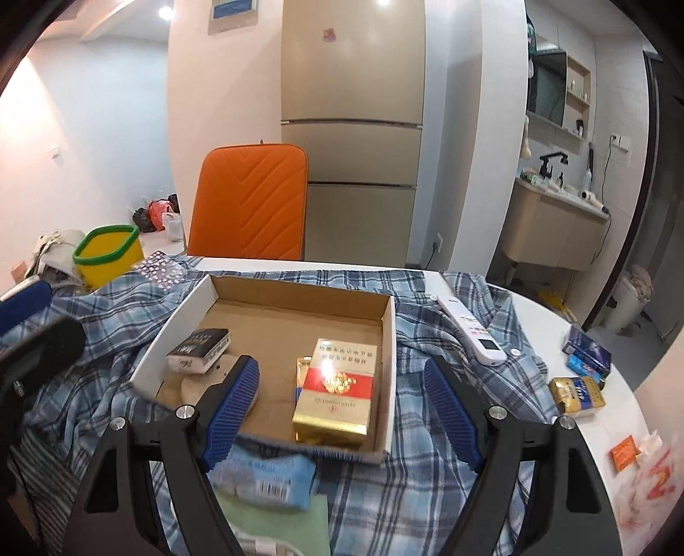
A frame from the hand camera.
Q: distance between the open cardboard box at 299,308 and the black tissue pack at 201,347?
13.6 centimetres
Is it the point at 431,93 or the open cardboard box at 299,308 that's closer to the camera?
the open cardboard box at 299,308
depth of the blue tissue pack at 265,479
13.9 centimetres
Range to the blue plaid shirt at 428,492?
15.3 centimetres
Guess how far the white remote at 470,329 is from the lens.
27.6 centimetres
